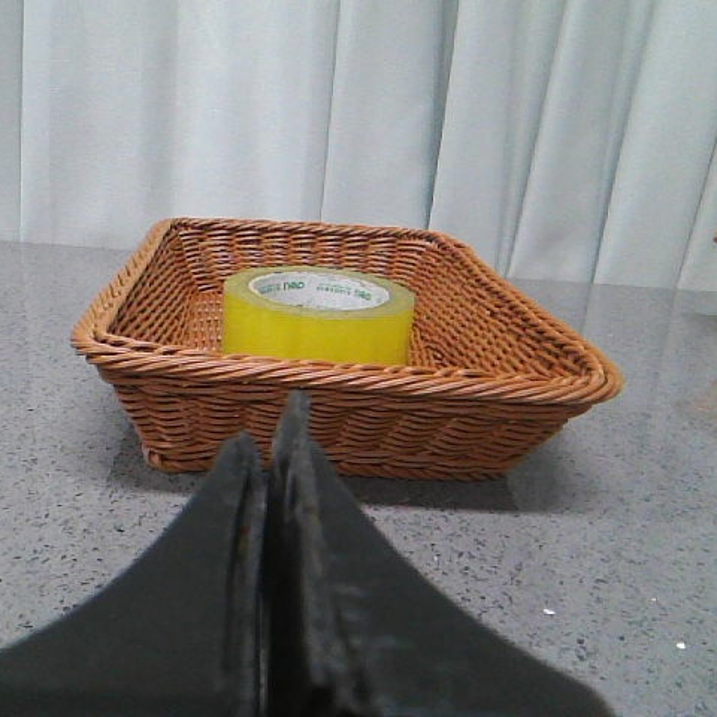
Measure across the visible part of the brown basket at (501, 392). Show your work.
Physical size ~ 24.0 cm
Edge pixels: (72, 341), (605, 357)
Size in the image = sqrt((605 - 72)**2 + (357 - 341)**2) = 533 px
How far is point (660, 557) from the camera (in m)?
0.30
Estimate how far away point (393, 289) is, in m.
0.44
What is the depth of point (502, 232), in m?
0.79
